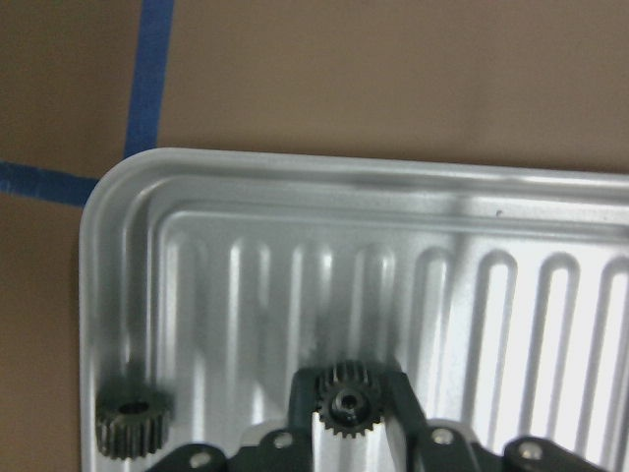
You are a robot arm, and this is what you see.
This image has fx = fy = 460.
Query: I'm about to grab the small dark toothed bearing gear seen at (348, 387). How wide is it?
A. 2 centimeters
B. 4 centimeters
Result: A
